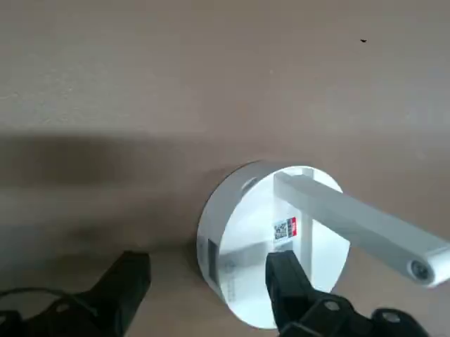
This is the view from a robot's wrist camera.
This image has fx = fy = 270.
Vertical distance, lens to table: 176 mm
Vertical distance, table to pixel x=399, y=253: 118 mm
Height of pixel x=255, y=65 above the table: 0 mm
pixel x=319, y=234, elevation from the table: 36 mm
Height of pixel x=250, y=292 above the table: 36 mm
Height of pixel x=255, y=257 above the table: 36 mm
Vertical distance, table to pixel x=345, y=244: 37 mm
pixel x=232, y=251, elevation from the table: 36 mm
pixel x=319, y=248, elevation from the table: 36 mm
